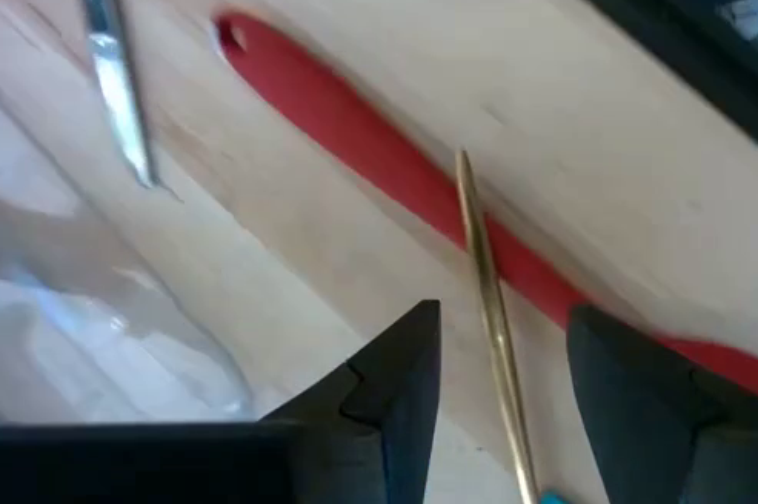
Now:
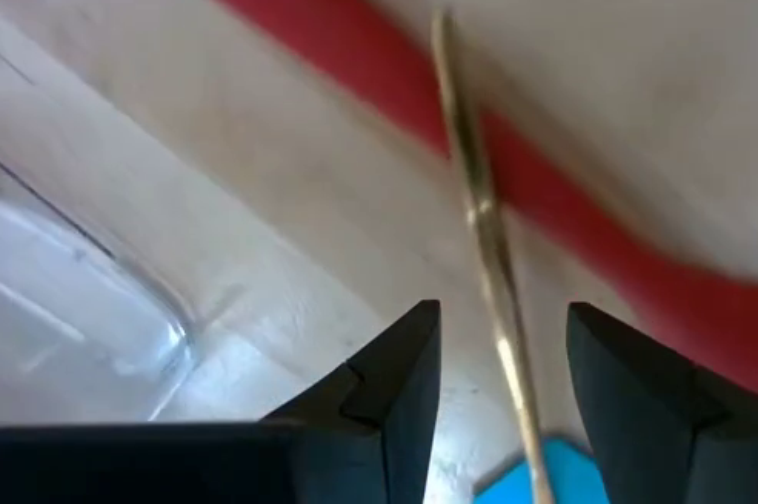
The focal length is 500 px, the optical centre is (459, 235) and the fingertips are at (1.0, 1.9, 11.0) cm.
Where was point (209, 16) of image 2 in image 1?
[312, 157]
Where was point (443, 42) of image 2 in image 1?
[463, 169]
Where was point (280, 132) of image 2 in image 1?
[349, 237]
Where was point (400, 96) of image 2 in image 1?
[434, 209]
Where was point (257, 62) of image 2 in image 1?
[340, 188]
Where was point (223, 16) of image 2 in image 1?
[322, 157]
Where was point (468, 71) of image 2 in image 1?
[478, 191]
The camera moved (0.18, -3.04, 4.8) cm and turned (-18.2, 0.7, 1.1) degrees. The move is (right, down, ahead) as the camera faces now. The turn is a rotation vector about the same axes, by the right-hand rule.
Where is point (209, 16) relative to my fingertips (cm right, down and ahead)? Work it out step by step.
Same point in image 1: (312, 157)
Lens distortion: small
Corrected for the turn = (312, 157) rotated by (18.2, -0.7, -1.1) degrees = (286, -18)
Disparity in x = 286 - 209 = 77 px
Pixels from centre = 286 - 459 = -173 px
Depth = (focal length · move right - pixels from centre · move ahead) / disparity = (500 · 0.18 - (-173) · 4.8) / 77 = (90 - (-830.4)) / 77 = 920.4 / 77 = 12.0 cm
Right of the camera = (x - centre x) · depth / focal length = (209 - 459) · 12.0 / 500 = -6.0 cm
Down from the camera = (y - centre y) · depth / focal length = (16 - 235) · 12.0 / 500 = -5.3 cm
Offset = (right, down, depth) - fingertips = (-6.0, -5.3, 12.0) - (1.0, 1.9, 11.0) = (-7.0, -7.2, 1.0) cm
Is that point where the fingertips would close? no
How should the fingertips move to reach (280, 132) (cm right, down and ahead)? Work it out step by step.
Same point in image 1: (349, 237)
Lens distortion: small
Corrected for the turn = (349, 237) rotated by (18.2, -0.7, -1.1) degrees = (335, 75)
Disparity in y = 75 - 132 = -57 px
Pixels from centre = 75 - 235 = -160 px
Depth = (focal length · move down - pixels from centre · move ahead) / disparity = (500 · (-3.04) - (-160) · 4.8) / (-57) = (-1520 - (-768)) / (-57) = -752 / (-57) = 13.2 cm
Right of the camera = (x - centre x) · depth / focal length = (280 - 459) · 13.2 / 500 = -4.7 cm
Down from the camera = (y - centre y) · depth / focal length = (132 - 235) · 13.2 / 500 = -2.7 cm
Offset = (right, down, depth) - fingertips = (-4.7, -2.7, 13.2) - (1.0, 1.9, 11.0) = (-5.7, -4.6, 2.2) cm
Is that point where the fingertips would close? no
